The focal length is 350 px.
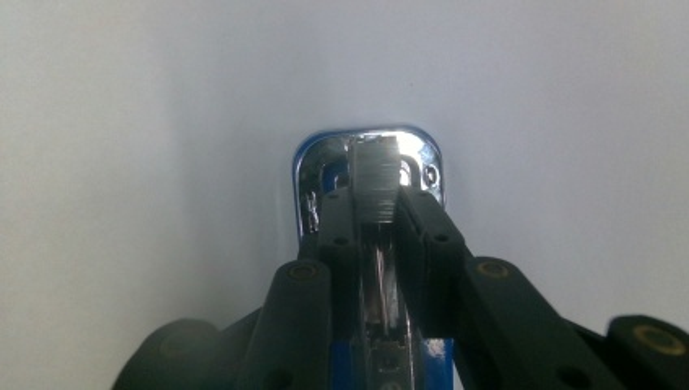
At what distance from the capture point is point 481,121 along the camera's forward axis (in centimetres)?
13.9

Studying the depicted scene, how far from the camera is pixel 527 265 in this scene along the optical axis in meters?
0.140

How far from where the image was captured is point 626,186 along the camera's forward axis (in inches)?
5.43

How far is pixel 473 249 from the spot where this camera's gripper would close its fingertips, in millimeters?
53

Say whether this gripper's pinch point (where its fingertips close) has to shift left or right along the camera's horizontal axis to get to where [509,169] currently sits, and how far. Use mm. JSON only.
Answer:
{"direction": "right", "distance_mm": 57}

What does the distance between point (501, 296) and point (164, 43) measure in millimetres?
149

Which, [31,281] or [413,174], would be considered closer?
[413,174]

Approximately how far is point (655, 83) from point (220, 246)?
7.21 inches

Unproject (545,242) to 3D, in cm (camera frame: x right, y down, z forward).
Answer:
(8.0, 1.9, 13.9)

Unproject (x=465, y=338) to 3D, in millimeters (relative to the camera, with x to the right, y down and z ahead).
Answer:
(24, 28, 68)

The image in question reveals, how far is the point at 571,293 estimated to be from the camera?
140mm

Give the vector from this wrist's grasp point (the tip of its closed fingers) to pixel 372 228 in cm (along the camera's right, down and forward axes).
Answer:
(-0.1, 0.1, -1.6)

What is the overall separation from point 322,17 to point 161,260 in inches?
4.63

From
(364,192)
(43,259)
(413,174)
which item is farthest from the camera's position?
(43,259)

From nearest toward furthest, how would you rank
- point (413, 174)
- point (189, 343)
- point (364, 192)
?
point (189, 343) < point (364, 192) < point (413, 174)

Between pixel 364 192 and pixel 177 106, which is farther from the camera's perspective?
pixel 177 106

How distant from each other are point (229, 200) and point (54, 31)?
9.8 centimetres

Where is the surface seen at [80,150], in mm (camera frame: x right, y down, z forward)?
(-107, -19, 142)

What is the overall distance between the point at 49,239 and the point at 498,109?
0.620 ft

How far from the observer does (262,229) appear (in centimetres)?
14.2

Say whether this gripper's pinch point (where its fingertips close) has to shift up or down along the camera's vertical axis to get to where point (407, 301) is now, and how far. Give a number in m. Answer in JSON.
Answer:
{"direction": "down", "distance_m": 0.018}

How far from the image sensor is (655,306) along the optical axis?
13.9cm

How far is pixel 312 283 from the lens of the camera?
0.222 feet

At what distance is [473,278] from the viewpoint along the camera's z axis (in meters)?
0.068

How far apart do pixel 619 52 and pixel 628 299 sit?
97 mm

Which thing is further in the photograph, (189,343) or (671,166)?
(671,166)

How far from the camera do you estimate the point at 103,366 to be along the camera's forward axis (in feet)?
0.476
